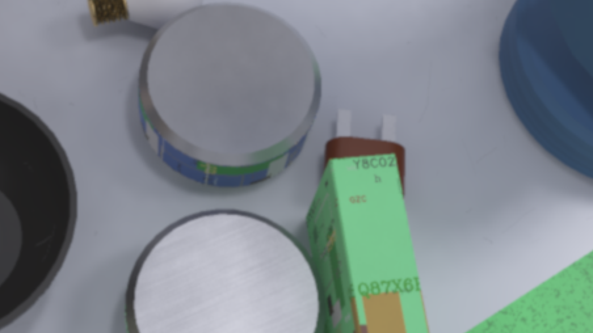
Q: Which sits in front relative to the camera, the can near [228, 93] or the box near [369, 285]?
A) the box
B) the can
A: A) the box
Q: Give me the depth of the point at [196, 236].
A) 0.445 m
B) 0.206 m
C) 0.095 m
D) 0.044 m
A: A) 0.445 m
Q: Between the point at [302, 210] and the point at [341, 232], which is at greater depth?
A) the point at [302, 210]
B) the point at [341, 232]
A: A) the point at [302, 210]
Q: what depth is the point at [207, 98] at
A) 0.304 m
B) 0.470 m
A: B) 0.470 m
Q: Let me know the depth of the point at [33, 133].
A) 4.295 m
B) 0.955 m
C) 0.451 m
D) 2.026 m
A: C) 0.451 m
Q: Can you measure the box near [369, 285] to the can near [228, 93]?
A) 0.118 m
B) 0.500 m
C) 0.243 m
D) 0.058 m
A: A) 0.118 m
Q: need distance the point at [33, 67] to the point at [302, 210]
A) 0.227 m
B) 0.149 m
A: B) 0.149 m
